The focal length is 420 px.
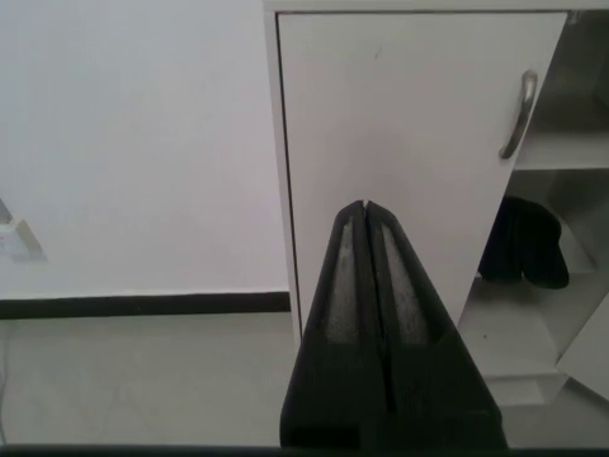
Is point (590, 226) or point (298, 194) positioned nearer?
point (298, 194)

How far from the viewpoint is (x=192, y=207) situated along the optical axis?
90.2 centimetres

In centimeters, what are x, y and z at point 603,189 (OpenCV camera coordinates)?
(53.2, -6.9, 70.4)

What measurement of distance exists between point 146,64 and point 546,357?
955 millimetres

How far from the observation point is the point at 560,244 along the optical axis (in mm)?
775

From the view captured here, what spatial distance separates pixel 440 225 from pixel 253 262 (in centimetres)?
57.5

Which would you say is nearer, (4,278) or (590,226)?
(590,226)

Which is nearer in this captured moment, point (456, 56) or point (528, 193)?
point (456, 56)

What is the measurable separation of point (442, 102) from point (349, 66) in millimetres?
103

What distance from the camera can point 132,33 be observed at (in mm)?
674

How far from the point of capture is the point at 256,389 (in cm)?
98.8

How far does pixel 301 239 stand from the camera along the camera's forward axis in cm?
52.7

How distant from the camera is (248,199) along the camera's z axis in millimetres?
887

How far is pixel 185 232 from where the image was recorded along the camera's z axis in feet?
3.12

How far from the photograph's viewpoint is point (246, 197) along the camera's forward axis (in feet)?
2.89

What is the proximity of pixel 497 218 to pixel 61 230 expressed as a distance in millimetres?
923

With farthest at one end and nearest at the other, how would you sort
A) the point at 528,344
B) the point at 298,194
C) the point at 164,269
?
the point at 164,269, the point at 528,344, the point at 298,194

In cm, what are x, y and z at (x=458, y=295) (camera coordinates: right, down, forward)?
(24.1, 10.4, 63.3)

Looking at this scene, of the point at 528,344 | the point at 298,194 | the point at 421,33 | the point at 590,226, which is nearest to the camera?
the point at 421,33

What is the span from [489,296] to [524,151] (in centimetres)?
48.8

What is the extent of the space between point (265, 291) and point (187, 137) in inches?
17.98

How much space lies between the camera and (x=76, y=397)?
1.00 metres

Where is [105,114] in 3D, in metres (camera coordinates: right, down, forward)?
(-0.351, -0.202, 0.766)
